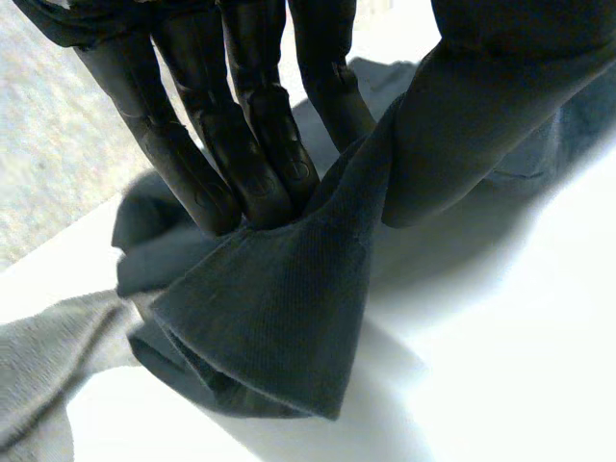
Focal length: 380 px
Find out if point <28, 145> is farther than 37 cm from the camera yes
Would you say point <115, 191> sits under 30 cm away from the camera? no
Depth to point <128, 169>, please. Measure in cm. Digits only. 63.3
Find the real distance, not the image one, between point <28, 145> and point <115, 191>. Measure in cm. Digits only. 13.4
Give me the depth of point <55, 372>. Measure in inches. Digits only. 11.0
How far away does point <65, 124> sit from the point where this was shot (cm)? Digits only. 56.5
